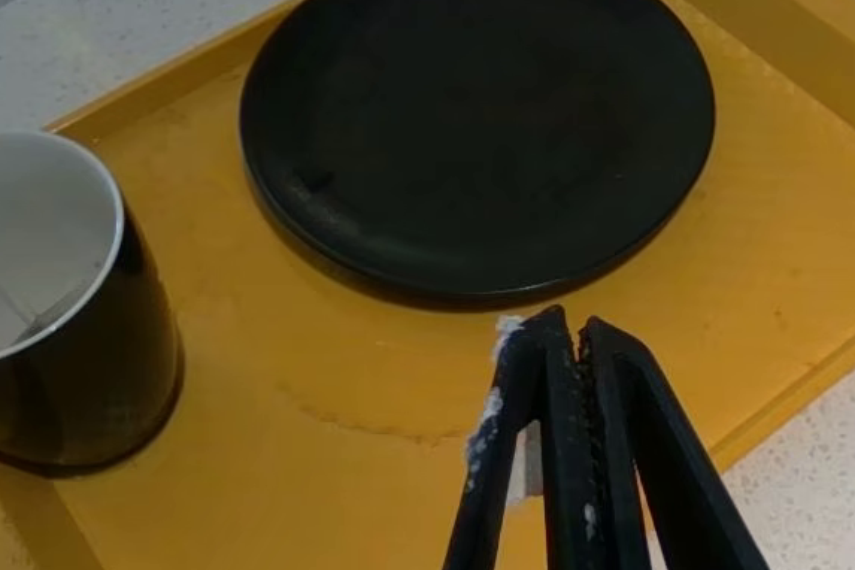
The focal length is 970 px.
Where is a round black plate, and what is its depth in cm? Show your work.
Position in the image: (479, 103)
Edges: (241, 144), (712, 101)
Size in pixels = √((712 − 241)² + (144 − 101)²) = 473 px
True size ≈ 20.7 cm
Distance from the camera = focal length × true size / size in pixels = 970 × 20.7 / 473 = 42.5 cm
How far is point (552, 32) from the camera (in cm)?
45.8
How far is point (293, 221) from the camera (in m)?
0.40
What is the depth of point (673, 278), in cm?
40.3
